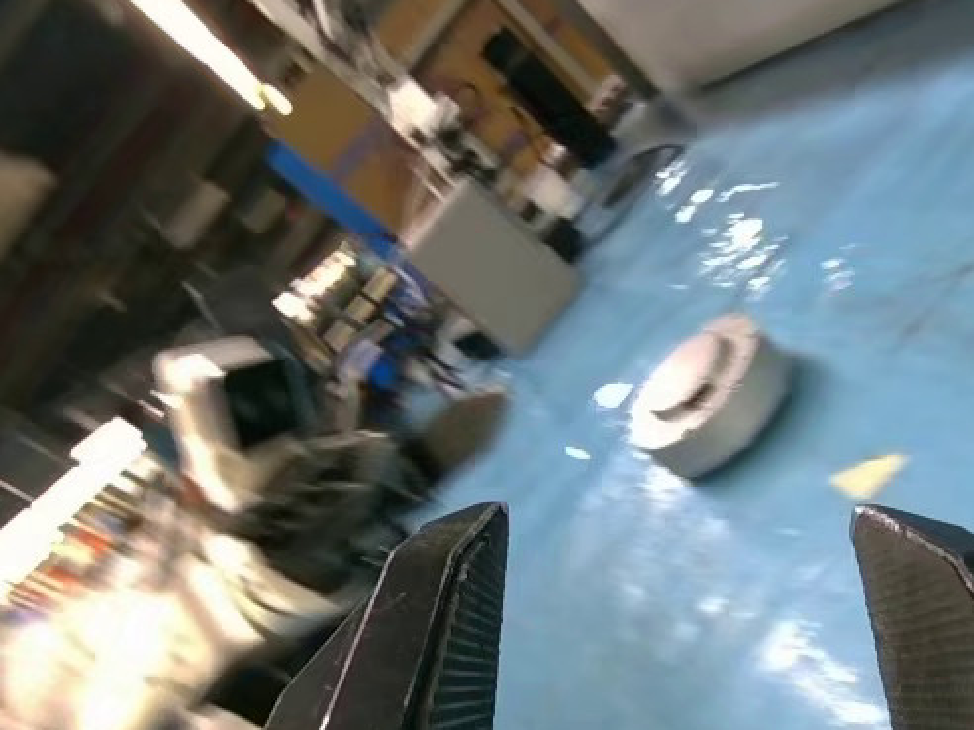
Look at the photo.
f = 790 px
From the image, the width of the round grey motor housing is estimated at 81 millimetres.
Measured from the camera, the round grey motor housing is 388 millimetres away.
